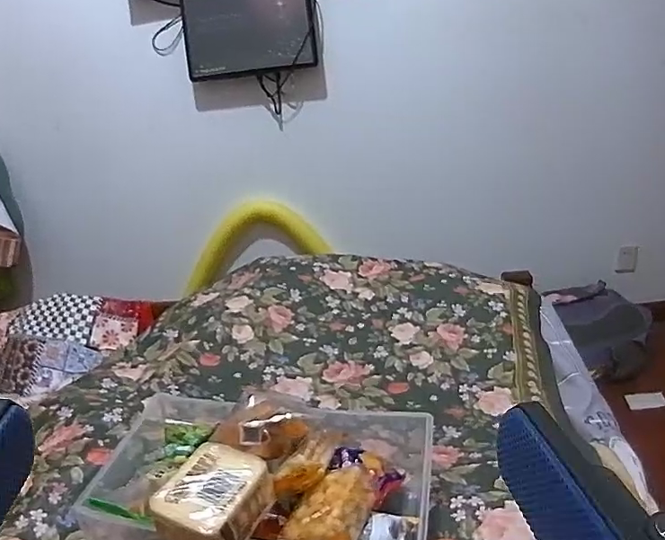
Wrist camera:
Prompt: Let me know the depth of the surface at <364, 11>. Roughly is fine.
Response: 155 cm

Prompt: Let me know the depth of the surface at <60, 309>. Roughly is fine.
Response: 120 cm

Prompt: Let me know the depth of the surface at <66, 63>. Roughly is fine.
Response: 162 cm

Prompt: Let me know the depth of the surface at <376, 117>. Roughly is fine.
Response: 167 cm

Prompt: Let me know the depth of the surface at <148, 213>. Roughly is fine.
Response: 180 cm

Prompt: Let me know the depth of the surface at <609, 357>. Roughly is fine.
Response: 152 cm

